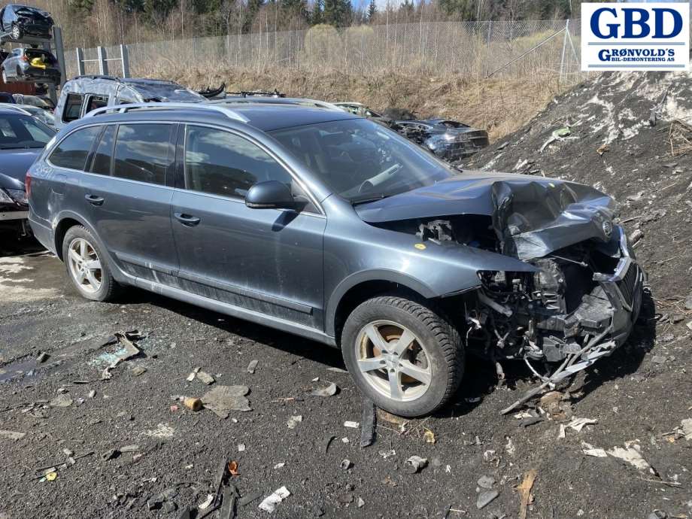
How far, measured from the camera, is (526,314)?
327cm

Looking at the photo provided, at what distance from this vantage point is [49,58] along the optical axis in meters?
15.2

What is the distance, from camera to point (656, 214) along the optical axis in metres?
5.70

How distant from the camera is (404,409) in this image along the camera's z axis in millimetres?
3494

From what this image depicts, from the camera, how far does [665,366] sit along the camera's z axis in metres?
3.60

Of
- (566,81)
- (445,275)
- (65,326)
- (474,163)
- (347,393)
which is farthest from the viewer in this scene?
(566,81)

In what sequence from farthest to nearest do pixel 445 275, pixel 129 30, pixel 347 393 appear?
pixel 129 30 → pixel 347 393 → pixel 445 275

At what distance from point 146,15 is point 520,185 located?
182 ft

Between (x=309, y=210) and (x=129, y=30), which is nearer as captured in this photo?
(x=309, y=210)

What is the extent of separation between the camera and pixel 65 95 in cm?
1055

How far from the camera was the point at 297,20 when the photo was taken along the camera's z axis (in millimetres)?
42375

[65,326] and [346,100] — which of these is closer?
[65,326]

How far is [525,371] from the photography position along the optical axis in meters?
3.89

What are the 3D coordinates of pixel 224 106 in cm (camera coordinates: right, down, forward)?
(-97, -122, 453)

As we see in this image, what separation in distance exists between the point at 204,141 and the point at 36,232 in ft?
9.06

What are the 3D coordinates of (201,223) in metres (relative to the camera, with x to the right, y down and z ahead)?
(-1.05, -0.26, 4.12)

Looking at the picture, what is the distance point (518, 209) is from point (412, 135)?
11817 millimetres

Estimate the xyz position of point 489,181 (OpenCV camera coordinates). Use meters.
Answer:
(1.03, -0.56, 4.09)

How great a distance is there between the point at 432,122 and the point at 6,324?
499 inches

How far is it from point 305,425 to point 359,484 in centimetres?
62

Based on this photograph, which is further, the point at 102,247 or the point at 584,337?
the point at 102,247

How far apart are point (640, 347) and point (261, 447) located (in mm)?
2619

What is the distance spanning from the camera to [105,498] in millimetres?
2877
